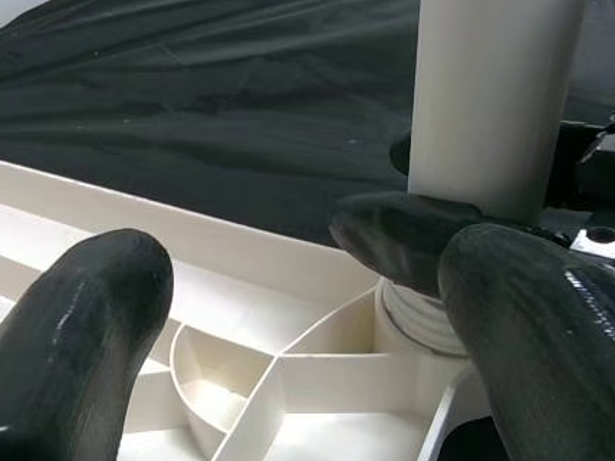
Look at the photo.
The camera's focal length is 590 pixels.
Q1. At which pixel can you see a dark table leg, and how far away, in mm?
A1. Not found.

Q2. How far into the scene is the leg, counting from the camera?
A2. ~125 millimeters.

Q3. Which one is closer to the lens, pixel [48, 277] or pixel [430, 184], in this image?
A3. Pixel [48, 277].

